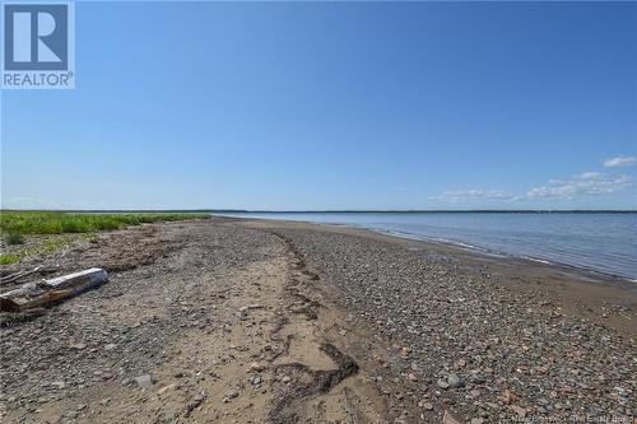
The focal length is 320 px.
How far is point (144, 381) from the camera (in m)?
4.723
